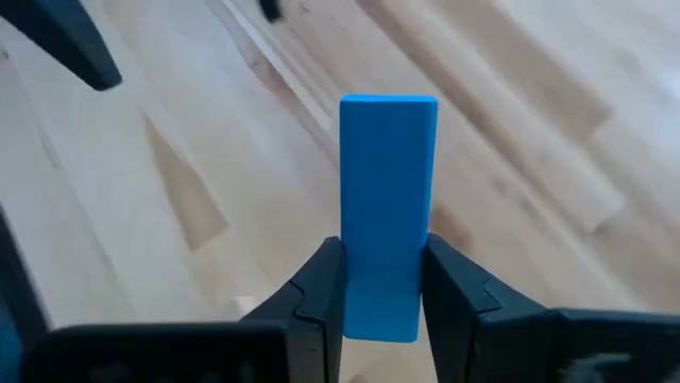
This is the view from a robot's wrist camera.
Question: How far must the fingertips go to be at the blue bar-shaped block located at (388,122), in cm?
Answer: From the fingertips, the distance to the blue bar-shaped block located at (388,122) comes to 4.2 cm.

